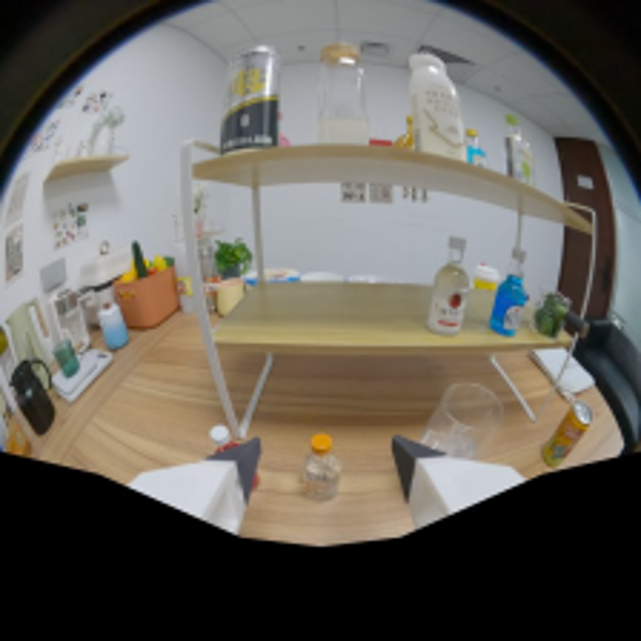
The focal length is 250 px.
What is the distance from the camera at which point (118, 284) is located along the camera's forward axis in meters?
0.523

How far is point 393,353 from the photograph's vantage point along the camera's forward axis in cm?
22.5

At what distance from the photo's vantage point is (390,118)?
4.756ft

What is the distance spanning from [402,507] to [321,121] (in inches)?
15.29

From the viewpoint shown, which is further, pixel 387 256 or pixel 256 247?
pixel 387 256

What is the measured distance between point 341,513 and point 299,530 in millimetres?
50

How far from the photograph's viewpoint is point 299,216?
187.0cm

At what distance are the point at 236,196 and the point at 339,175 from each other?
6.308ft

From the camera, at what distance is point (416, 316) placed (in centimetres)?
28.0

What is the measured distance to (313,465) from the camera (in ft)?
0.653

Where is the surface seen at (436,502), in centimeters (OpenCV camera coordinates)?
(3.9, 6.1, 6.1)

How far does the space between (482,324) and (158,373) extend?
21.99 inches

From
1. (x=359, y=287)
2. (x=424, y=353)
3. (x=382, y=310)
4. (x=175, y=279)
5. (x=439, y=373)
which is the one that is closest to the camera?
(x=424, y=353)

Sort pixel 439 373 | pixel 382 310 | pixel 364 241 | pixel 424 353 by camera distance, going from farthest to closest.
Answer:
1. pixel 364 241
2. pixel 439 373
3. pixel 382 310
4. pixel 424 353

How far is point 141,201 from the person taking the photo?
842mm

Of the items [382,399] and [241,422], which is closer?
[241,422]

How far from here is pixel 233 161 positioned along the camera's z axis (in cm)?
15.8

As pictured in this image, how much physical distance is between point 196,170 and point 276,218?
1.885m

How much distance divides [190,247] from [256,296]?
16.2 centimetres

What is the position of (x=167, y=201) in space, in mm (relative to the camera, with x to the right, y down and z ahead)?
(-830, -654, 1046)

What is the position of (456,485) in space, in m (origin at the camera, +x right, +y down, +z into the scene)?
(0.047, 0.057, 0.063)

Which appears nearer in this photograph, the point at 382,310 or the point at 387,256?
the point at 382,310

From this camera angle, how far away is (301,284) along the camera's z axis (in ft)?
1.277
